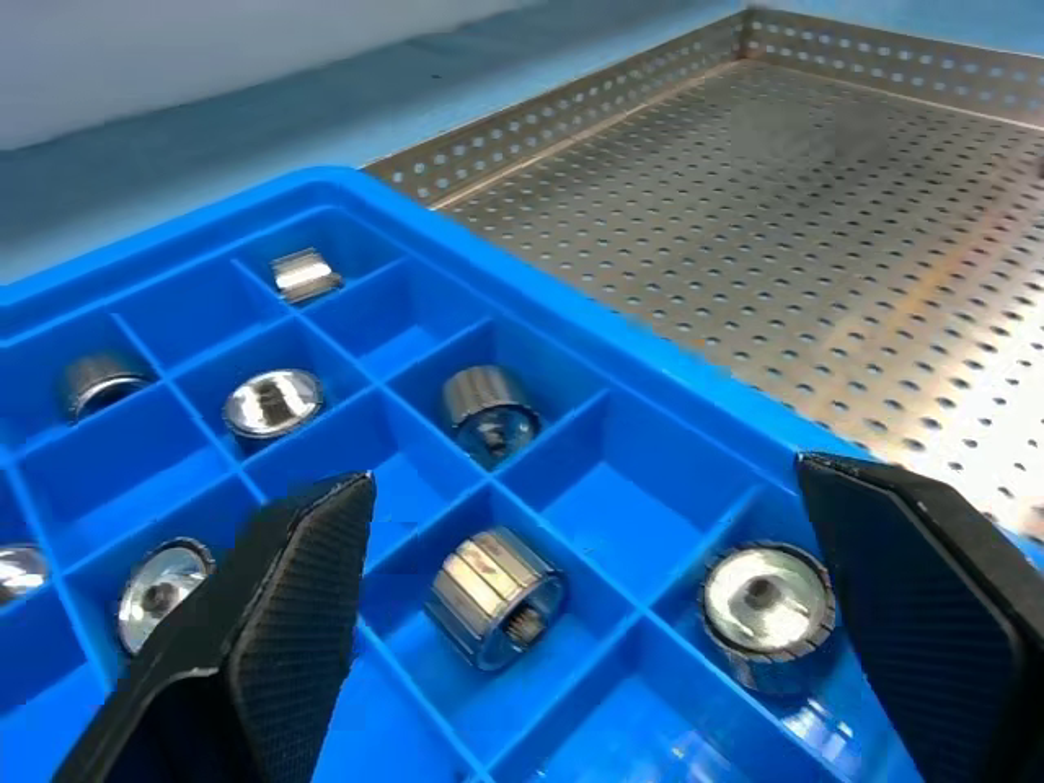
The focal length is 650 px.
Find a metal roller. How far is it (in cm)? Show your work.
Location: (498, 594)
Edge pixels: (452, 640), (537, 555)
Size in pixels = √((537 − 452)² + (640 − 555)²) = 120 px
Physical size ≈ 3.2 cm
Distance from the camera = focal length × physical size / size in pixels = 650 × 3.2 / 120 = 17.3 cm
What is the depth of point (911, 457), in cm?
25.0
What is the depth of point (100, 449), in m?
0.21
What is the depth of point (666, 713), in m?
0.17
